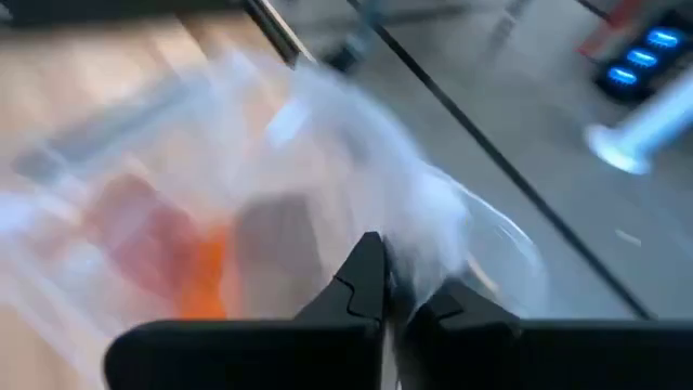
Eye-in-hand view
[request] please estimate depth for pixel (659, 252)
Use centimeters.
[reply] The camera is 150.2 centimeters from pixel (659, 252).
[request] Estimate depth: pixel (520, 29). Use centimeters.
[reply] Roughly 223.5 centimeters.
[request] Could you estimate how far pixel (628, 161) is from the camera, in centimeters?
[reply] Pixel (628, 161) sits about 174.8 centimeters away.
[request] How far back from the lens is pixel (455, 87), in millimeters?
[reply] Roughly 1716 millimeters from the viewpoint.
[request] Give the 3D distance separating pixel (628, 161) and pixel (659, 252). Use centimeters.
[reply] Straight line: 48.6 centimeters.
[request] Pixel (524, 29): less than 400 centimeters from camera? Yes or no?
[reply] Yes
